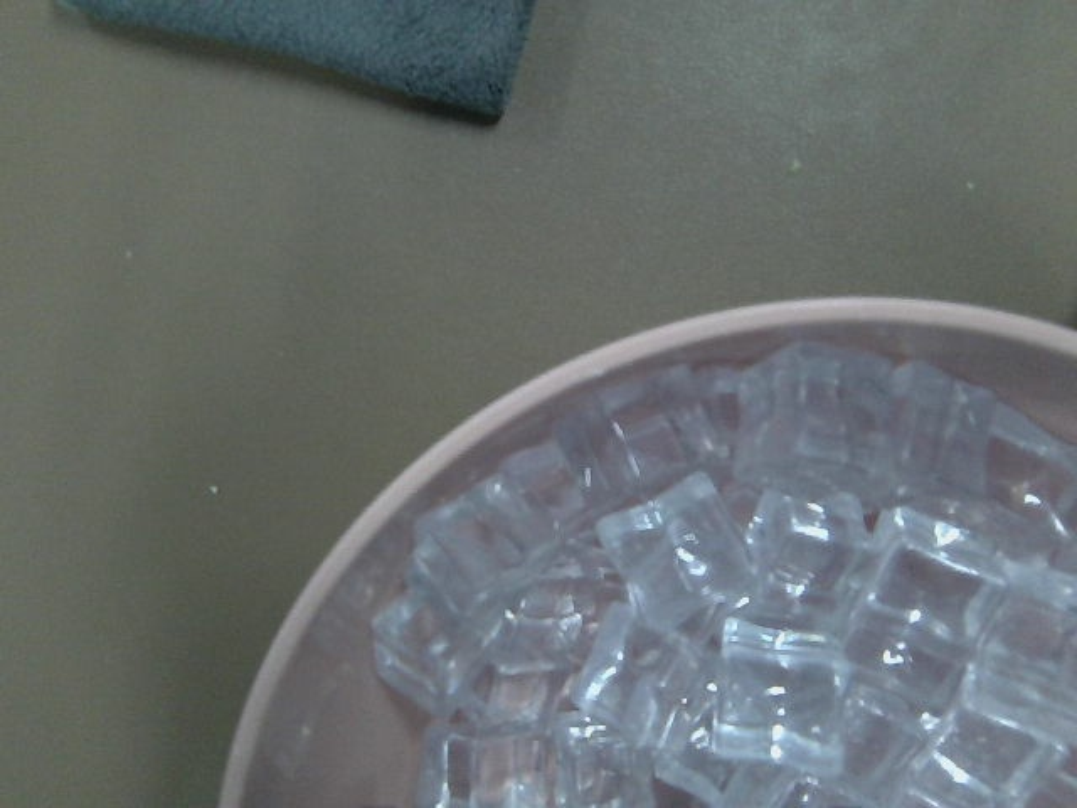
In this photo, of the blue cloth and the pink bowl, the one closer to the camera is the pink bowl.
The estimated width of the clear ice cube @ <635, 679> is 2.4 centimeters.
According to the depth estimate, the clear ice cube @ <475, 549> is 14.8 centimeters from the camera.
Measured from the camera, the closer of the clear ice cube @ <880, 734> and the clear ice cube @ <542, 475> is the clear ice cube @ <542, 475>.
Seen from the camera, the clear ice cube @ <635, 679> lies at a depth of 17.4 centimeters.
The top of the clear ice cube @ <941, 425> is 8.8 centimeters above the tabletop.
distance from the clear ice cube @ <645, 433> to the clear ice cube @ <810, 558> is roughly 4.6 centimeters
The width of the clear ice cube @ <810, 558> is 2.1 centimeters.
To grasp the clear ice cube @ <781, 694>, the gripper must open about 2.5 centimeters.
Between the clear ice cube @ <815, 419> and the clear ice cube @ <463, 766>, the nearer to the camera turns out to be the clear ice cube @ <815, 419>.
